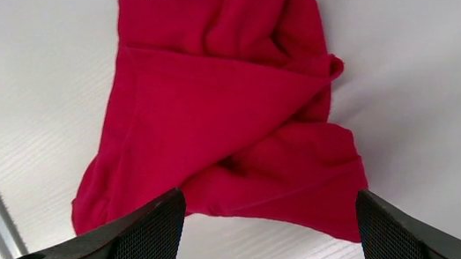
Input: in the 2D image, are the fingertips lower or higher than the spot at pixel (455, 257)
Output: Higher.
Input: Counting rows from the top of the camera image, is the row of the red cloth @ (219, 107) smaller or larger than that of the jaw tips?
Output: Smaller.
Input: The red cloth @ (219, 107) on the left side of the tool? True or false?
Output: True.
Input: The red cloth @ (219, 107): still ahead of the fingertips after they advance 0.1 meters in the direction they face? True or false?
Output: False.
